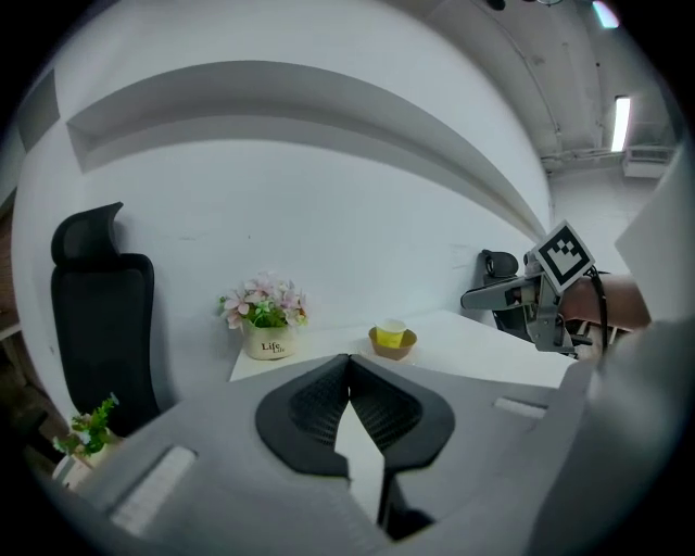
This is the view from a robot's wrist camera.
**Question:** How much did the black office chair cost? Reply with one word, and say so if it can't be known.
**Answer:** Unknown

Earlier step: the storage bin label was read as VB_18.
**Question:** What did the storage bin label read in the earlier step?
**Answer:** The storage bin label read VB_18.

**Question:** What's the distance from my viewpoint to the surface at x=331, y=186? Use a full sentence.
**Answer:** The distance between the lens and the surface at x=331, y=186 is 451 mm.

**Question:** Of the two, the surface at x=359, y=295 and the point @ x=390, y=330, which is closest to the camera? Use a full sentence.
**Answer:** The surface at x=359, y=295 and the point @ x=390, y=330 differ in depth, and the closer of them is the point @ x=390, y=330.

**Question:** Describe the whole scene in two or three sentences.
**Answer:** A gripper with black fingers points toward a white table holding a pot of pink flowers and a yellow cup in a brown bowl-like container. A black office chair and another small plant are on the left. On the right, someone's arm is next to a second gripper device that carries a black-and-white square marker.

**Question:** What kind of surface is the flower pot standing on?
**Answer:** It is standing on a white tabletop against a white wall.

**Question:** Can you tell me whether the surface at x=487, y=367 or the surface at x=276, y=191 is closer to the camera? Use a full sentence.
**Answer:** In the depth comparison of the surface at x=487, y=367 and the surface at x=276, y=191, the closer one is the surface at x=487, y=367.

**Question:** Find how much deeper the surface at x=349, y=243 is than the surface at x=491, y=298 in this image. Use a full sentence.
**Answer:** The difference in camera distance, the surface at x=349, y=243 minus the surface at x=491, y=298, is 323 mm.

